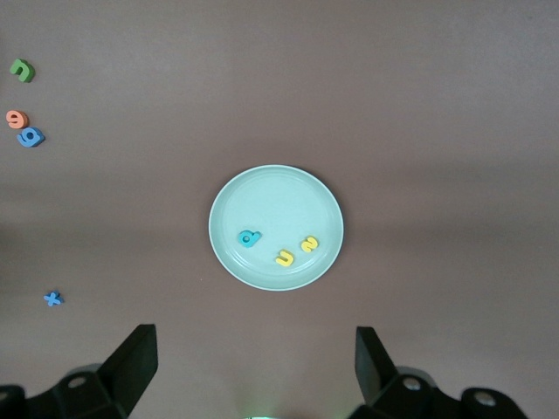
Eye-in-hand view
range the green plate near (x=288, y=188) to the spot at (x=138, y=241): 26.1cm.
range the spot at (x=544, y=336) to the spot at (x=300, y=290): 40.4cm.
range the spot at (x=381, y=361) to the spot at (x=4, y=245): 67.3cm.
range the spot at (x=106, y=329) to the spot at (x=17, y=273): 18.0cm.
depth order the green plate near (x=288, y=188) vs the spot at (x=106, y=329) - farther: The spot at (x=106, y=329).
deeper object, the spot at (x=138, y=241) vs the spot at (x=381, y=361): The spot at (x=138, y=241).
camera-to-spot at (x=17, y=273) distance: 58.2cm.
